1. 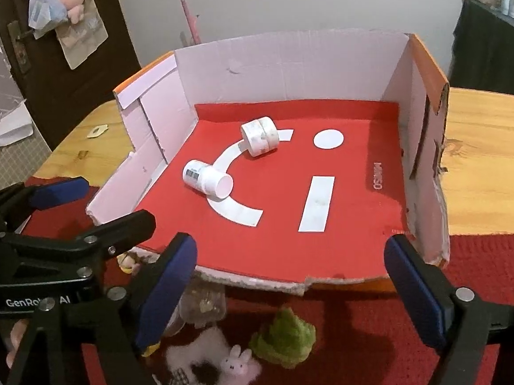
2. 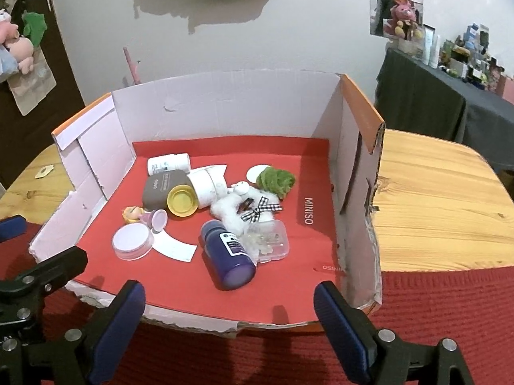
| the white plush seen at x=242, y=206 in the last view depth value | 22.7 cm. |
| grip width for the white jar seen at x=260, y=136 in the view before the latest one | 3.5 cm. |
